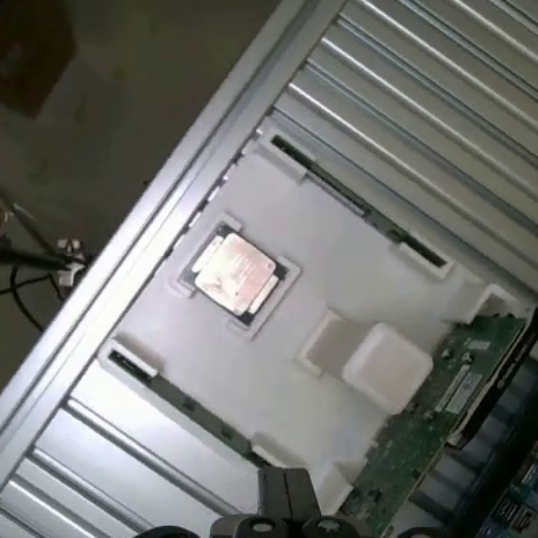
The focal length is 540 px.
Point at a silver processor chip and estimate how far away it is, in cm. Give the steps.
Position in the image: (235, 271)
Edge pixels: (204, 251), (266, 297)
Apparent size = sqrt((266 - 204)^2 + (297 - 251)^2) = 77 px
Physical size ≈ 4.9 cm
Distance from the camera = focal length * physical size / apparent size = 540 * 4.9 / 77 = 34.4 cm
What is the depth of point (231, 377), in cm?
34.9
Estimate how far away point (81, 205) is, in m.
1.20
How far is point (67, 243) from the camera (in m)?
0.83
